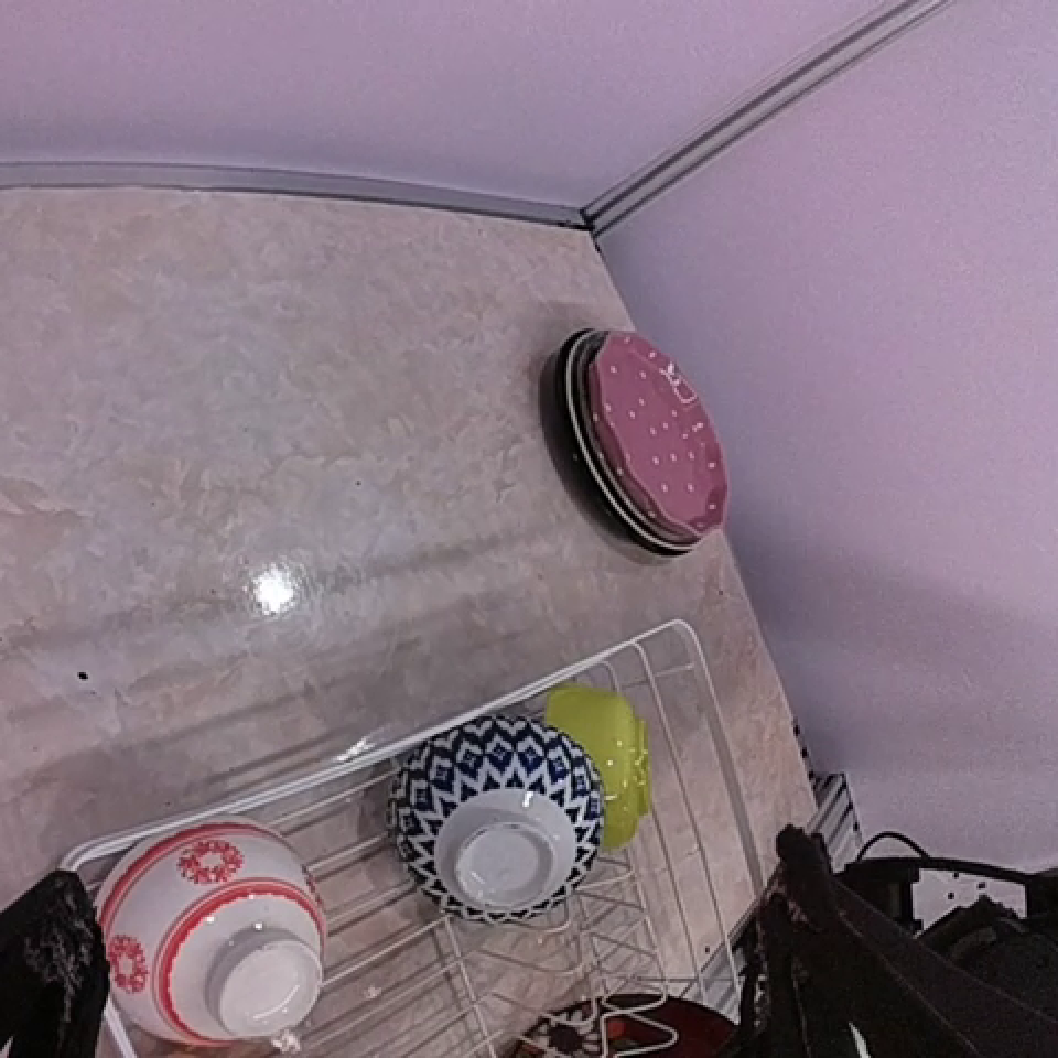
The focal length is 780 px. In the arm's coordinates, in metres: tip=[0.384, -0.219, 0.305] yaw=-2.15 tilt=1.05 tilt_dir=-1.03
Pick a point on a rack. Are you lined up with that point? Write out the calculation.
Rack: pixel (426, 981)
Going straight down, the gripper lands at: (38, 864)
Error right in the image ≈ 0.225 m
Error up in the image ≈ -0.062 m
Image right, in the arm's axes = (cos(yaw), sin(yaw)) = (cos(-2.15), sin(-2.15)) = (-0.547, -0.837)
Image up, in the arm's axes = (-sin(yaw), cos(yaw)) = (0.837, -0.547)
Move = error right × image right + error up × image up = 0.225 × (-0.547, -0.837) + (-0.062) × (0.837, -0.547) = (-0.175, -0.154) m
Target = tip + move = (0.384, -0.219) + (-0.175, -0.154) = (0.209, -0.373) m
Length of the move = √((-0.175)² + (-0.154)²) = 0.233 m
Lined up (within 0.02 m)? 0.233 ≥ 0.02, so no
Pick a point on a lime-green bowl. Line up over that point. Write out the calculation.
Lime-green bowl: pixel (598, 717)
Going straight down, the gripper lands at: (38, 864)
Error right in the image ≈ 0.268 m
Error up in the image ≈ 0.087 m
Image right, in the arm's axes = (cos(yaw), sin(yaw)) = (cos(-2.15), sin(-2.15)) = (-0.547, -0.837)
Image up, in the arm's axes = (-sin(yaw), cos(yaw)) = (0.837, -0.547)
Move = error right × image right + error up × image up = 0.268 × (-0.547, -0.837) + 0.087 × (0.837, -0.547) = (-0.074, -0.272) m
Target = tip + move = (0.384, -0.219) + (-0.074, -0.272) = (0.310, -0.491) m
Length of the move = √((-0.074)² + (-0.272)²) = 0.282 m
Lined up to begin with (within 0.02 m)? 0.282 ≥ 0.02, so no
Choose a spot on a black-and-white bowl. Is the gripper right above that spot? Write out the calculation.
Black-and-white bowl: pixel (494, 814)
Going straight down, the gripper lands at: (38, 864)
Error right in the image ≈ 0.183 m
Error up in the image ≈ 0.033 m
Image right, in the arm's axes = (cos(yaw), sin(yaw)) = (cos(-2.15), sin(-2.15)) = (-0.547, -0.837)
Image up, in the arm's axes = (-sin(yaw), cos(yaw)) = (0.837, -0.547)
Move = error right × image right + error up × image up = 0.183 × (-0.547, -0.837) + 0.033 × (0.837, -0.547) = (-0.072, -0.171) m
Target = tip + move = (0.384, -0.219) + (-0.072, -0.171) = (0.312, -0.390) m
Length of the move = √((-0.072)² + (-0.171)²) = 0.186 m
Lined up (within 0.02 m)? 0.186 ≥ 0.02, so no
